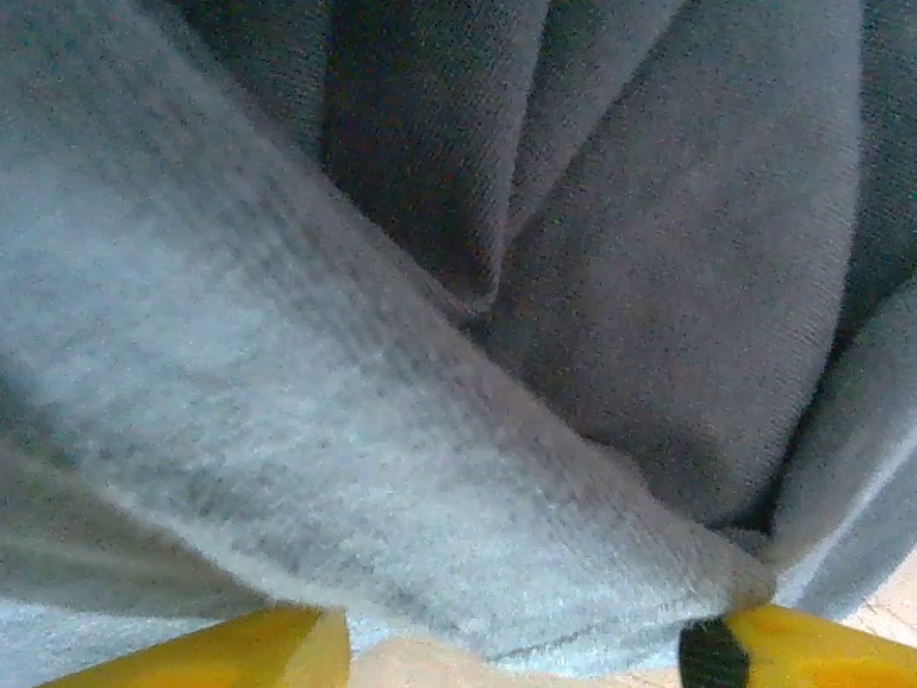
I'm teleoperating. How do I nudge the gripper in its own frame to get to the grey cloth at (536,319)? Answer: 0.1 in to the right, then 1.4 in up, then 1.0 in forward
